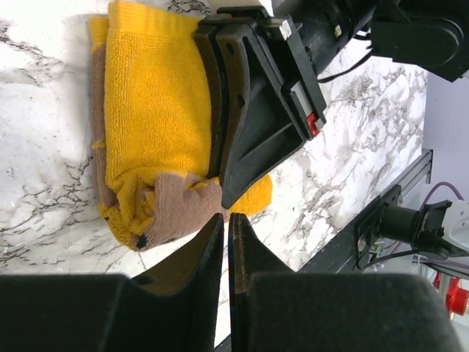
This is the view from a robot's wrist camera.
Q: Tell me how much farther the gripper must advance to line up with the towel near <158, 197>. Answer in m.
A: 0.032 meters
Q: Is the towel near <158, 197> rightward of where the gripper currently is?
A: no
